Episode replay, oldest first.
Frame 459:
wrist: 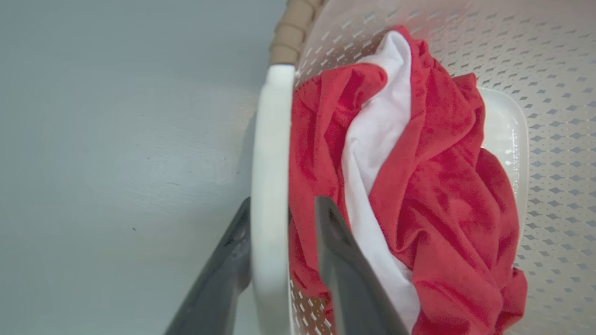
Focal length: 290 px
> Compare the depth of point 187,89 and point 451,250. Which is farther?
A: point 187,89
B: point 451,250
A: point 187,89
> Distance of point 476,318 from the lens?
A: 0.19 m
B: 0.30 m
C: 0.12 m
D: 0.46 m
C: 0.12 m
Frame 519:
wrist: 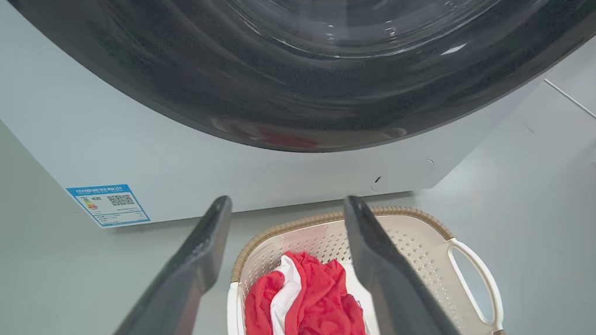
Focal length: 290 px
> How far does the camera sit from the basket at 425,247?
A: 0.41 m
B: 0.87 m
A: 0.41 m
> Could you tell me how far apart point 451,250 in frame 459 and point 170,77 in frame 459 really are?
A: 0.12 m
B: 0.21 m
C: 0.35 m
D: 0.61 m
B: 0.21 m
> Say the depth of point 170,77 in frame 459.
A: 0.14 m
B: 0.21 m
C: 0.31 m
B: 0.21 m
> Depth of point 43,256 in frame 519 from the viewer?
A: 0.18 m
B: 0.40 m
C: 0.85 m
B: 0.40 m
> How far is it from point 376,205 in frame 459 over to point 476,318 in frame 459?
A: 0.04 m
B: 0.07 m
B: 0.07 m
